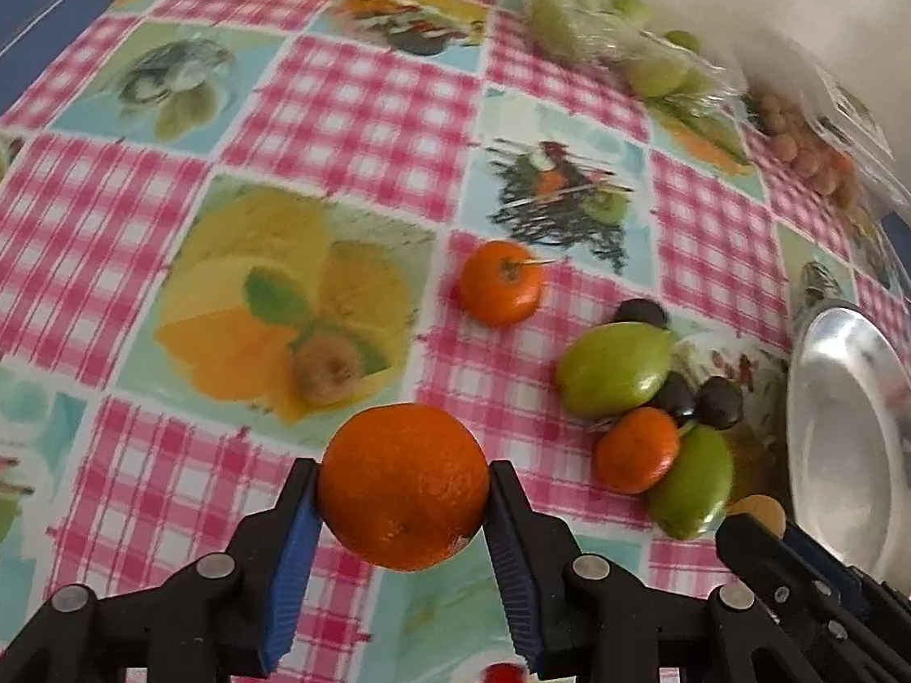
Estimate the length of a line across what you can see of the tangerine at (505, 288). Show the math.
True size ≈ 3.6 cm
Endpoints: (468, 255), (533, 314)
Size in pixels = √((533 − 468)² + (314 − 255)²) = 88 px
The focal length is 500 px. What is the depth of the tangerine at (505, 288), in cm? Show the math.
Depth = focal length × true size ÷ size in pixels = 500 × 3.6 ÷ 88 = 20.5 cm
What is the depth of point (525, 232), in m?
0.243
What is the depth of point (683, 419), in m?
0.199
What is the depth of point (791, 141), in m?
0.326
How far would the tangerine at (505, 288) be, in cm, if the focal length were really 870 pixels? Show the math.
Depth = focal length × true size ÷ size in pixels = 870 × 3.6 ÷ 88 = 35.6 cm
